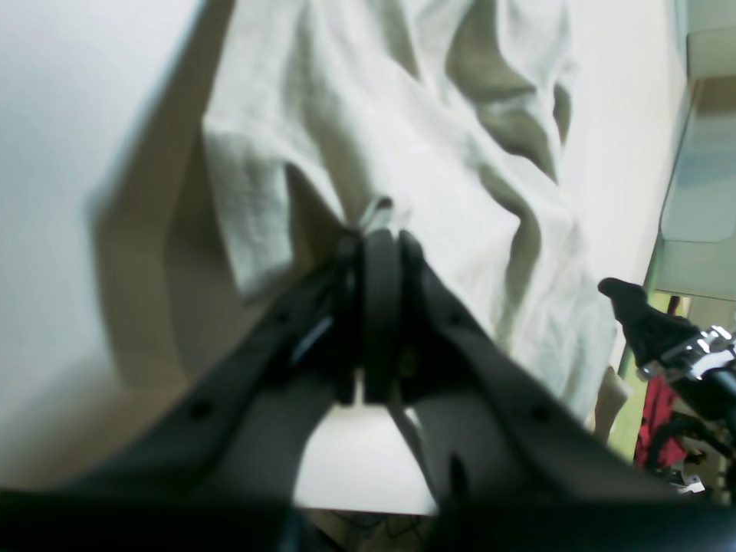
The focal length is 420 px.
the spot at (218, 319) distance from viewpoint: 14.0 centimetres
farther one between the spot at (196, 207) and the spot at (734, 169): The spot at (734, 169)
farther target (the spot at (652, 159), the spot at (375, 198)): The spot at (652, 159)
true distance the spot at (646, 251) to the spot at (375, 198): 77.7 centimetres
